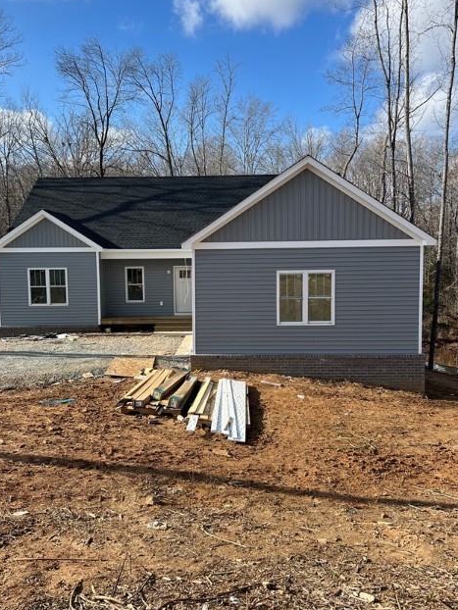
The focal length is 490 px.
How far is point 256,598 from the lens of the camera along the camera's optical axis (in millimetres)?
3354

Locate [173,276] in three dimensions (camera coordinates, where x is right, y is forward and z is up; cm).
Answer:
(-226, 1962, 117)

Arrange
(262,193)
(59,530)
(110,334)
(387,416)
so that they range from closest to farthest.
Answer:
(59,530)
(387,416)
(262,193)
(110,334)

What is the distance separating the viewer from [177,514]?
16.1 feet

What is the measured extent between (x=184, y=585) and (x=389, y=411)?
785 cm

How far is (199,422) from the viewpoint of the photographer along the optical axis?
811cm

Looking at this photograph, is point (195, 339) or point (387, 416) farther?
point (195, 339)

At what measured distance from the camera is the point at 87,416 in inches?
331

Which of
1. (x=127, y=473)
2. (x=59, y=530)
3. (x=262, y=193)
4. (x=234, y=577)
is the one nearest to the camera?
(x=234, y=577)

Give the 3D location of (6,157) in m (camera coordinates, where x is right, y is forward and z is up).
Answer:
(-18.40, 39.71, 12.20)

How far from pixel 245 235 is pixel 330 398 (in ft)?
15.0

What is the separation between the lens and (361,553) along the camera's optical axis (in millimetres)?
4139

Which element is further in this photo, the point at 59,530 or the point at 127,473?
the point at 127,473

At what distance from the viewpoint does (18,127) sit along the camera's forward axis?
39468 mm

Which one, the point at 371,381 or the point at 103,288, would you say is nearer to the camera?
the point at 371,381

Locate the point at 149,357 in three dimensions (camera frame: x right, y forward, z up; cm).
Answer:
(-213, 1300, -140)

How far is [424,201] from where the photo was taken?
4193 centimetres

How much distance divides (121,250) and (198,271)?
7.15 metres

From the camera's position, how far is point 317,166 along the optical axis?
12144 millimetres

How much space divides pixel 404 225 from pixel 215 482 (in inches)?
348

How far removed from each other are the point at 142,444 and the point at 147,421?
43.9 inches

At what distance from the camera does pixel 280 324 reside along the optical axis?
12661mm

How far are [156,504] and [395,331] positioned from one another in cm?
919
